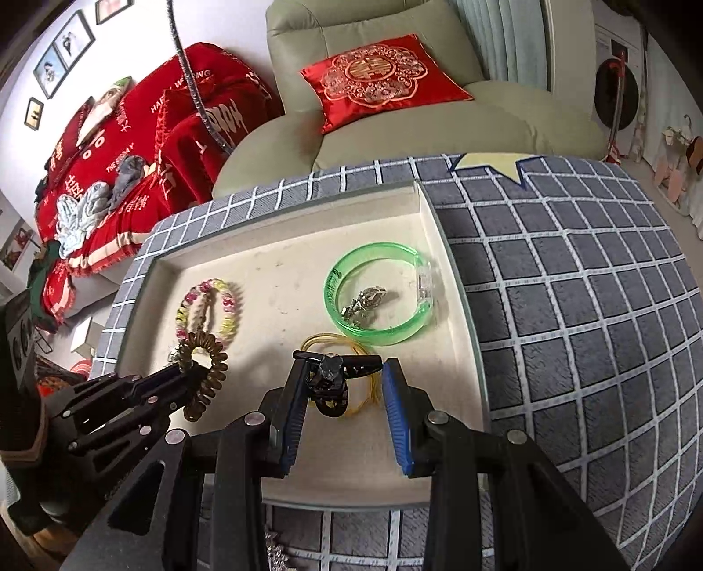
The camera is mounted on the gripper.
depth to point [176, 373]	15 centimetres.
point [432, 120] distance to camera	48 centimetres.
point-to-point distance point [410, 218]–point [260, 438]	20 centimetres.
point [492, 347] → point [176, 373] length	20 centimetres.
